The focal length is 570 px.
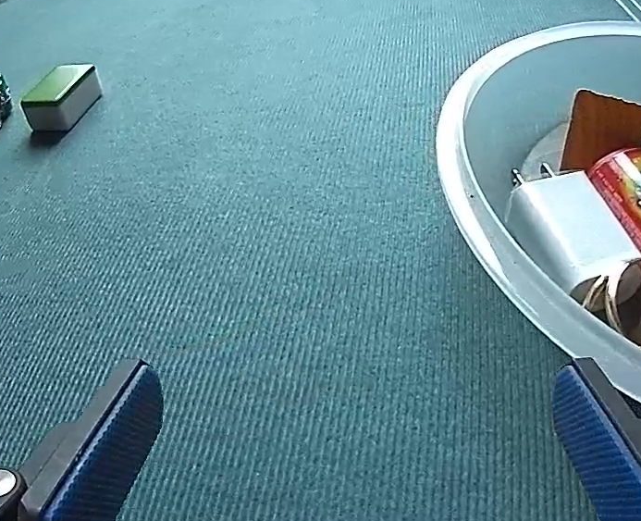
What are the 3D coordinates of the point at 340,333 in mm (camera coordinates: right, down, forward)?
(6, 23, 176)

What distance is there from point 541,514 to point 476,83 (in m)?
0.16

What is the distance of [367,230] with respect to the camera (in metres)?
0.21

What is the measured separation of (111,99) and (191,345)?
181 mm

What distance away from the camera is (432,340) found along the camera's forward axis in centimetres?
17.1

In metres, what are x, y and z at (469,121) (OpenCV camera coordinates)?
(0.054, -0.050, 0.197)

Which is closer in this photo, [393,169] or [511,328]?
[511,328]

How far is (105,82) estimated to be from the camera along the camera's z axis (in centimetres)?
31.1

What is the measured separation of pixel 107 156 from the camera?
0.26 metres

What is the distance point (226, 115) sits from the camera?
0.880 feet

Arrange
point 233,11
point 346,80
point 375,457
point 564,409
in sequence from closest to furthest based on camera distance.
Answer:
point 564,409 < point 375,457 < point 346,80 < point 233,11

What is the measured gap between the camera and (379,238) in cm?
20.3

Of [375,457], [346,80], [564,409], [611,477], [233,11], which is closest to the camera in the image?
[611,477]

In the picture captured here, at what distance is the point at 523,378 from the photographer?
157 mm

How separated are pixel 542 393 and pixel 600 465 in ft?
0.23

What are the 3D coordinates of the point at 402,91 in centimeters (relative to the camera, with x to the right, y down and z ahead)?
(4.0, -8.3, 27.1)

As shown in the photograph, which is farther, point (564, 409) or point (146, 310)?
point (146, 310)

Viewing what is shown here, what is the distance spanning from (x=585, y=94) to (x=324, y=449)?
0.15 m

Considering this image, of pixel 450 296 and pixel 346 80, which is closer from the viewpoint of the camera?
pixel 450 296

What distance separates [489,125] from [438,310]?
82 mm

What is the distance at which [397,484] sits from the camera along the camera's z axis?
141mm

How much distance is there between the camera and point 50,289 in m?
0.20

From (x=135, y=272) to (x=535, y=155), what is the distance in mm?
166
